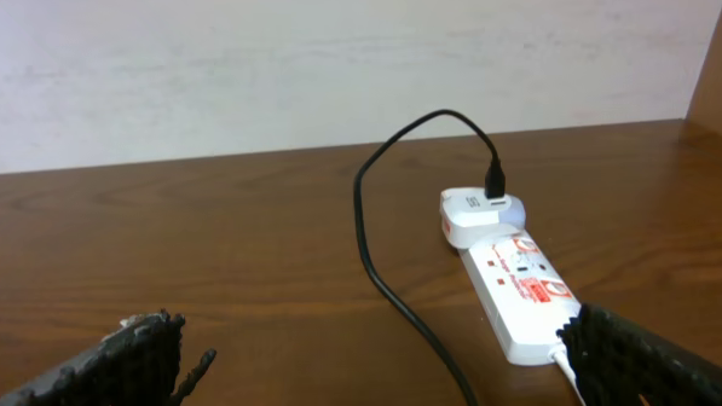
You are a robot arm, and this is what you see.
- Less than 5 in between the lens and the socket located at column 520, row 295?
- no
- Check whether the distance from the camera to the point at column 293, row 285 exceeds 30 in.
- no
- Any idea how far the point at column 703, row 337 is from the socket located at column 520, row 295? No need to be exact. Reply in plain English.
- Estimated: 5 in.
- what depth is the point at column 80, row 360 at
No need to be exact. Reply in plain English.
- Its depth is about 3 in.
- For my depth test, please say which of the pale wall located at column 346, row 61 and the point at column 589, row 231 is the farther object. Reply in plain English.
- Probably the pale wall located at column 346, row 61.
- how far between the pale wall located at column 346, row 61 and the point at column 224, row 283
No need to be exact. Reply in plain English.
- That's roughly 14 in.
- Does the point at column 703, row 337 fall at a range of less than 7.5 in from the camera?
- no
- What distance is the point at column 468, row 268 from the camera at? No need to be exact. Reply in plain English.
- I'd estimate 14 in.
